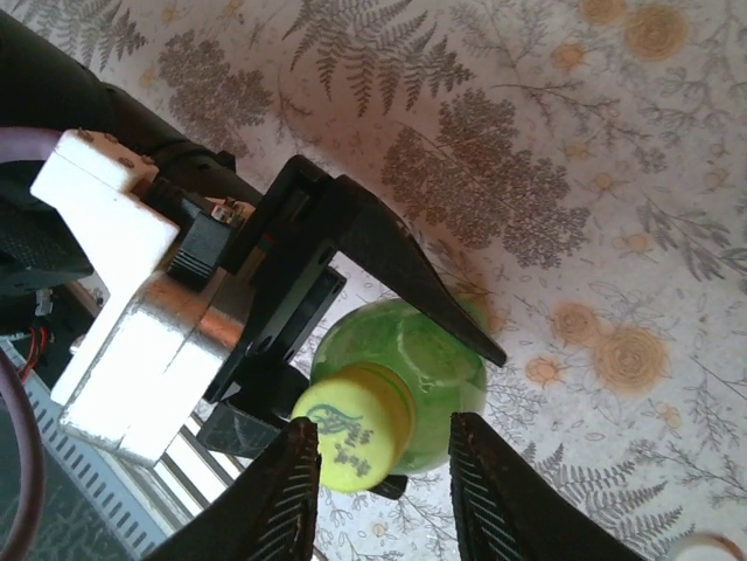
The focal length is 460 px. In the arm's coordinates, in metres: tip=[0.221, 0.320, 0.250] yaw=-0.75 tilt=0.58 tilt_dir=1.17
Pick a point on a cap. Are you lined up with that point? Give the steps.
Cap: pixel (350, 429)
Where the gripper would land: (401, 416)
Error right in the image ≈ -0.012 m
Error up in the image ≈ -0.003 m
Image right, in the arm's axes = (cos(yaw), sin(yaw)) = (cos(-0.75), sin(-0.75)) = (0.732, -0.682)
Image up, in the arm's axes = (-sin(yaw), cos(yaw)) = (0.682, 0.732)
Move = error right * image right + error up * image up = -0.012 * (0.732, -0.682) + (-0.003) * (0.682, 0.732) = (-0.011, 0.006) m
New position = tip + move = (0.221, 0.320) + (-0.011, 0.006) = (0.210, 0.326) m
Distance to move = sqrt((-0.011)^2 + 0.006^2) = 0.013 m
Lined up (within 0.02 m)? 0.013 < 0.02, so yes
